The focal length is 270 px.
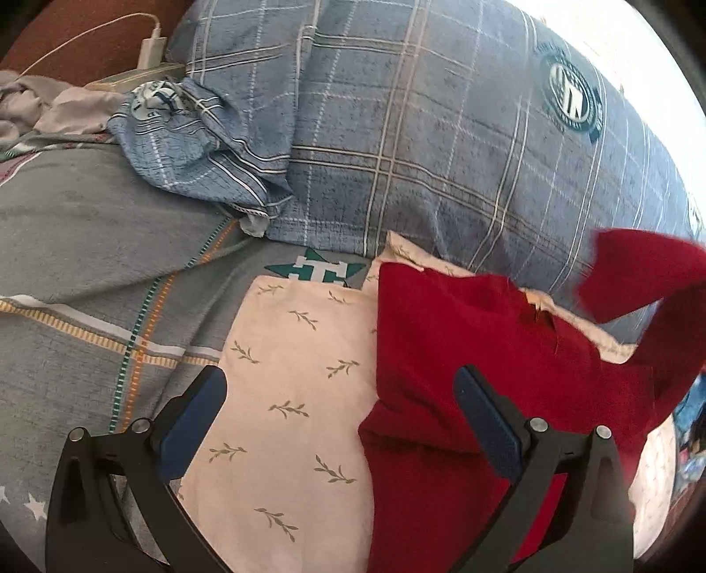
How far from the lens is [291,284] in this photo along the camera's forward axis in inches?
9.70

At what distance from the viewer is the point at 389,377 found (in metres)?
0.160

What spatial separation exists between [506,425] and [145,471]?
104 mm

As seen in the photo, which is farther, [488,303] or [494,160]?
[494,160]

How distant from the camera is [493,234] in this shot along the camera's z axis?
0.277 meters

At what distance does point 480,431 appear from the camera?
0.255 feet

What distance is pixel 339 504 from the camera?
0.115 metres

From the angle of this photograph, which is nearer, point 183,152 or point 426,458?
point 426,458

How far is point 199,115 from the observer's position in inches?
8.00

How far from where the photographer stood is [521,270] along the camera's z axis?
296mm

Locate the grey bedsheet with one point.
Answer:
[88,265]

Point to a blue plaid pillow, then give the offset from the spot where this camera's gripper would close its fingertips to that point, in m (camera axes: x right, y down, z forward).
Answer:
(441, 146), offset (0.110, -0.187, 0.118)

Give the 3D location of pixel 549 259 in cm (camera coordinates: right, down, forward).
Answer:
(27.9, -4.0, 28.3)

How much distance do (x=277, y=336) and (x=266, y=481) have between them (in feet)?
0.342

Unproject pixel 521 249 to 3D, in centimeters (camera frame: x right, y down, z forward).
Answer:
(22.6, -5.0, 28.2)

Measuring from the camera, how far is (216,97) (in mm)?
217

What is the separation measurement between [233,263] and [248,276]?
0.062ft

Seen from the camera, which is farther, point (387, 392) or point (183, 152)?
point (183, 152)

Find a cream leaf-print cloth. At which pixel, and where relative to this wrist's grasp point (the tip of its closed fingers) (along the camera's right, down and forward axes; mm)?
(291, 388), offset (-30, 29, 36)

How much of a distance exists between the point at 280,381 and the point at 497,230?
0.277 meters

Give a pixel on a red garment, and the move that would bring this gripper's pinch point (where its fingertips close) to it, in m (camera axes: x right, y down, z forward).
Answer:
(471, 323), offset (0.102, -0.008, 0.063)

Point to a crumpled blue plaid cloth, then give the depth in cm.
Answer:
(194, 146), 20.0 cm
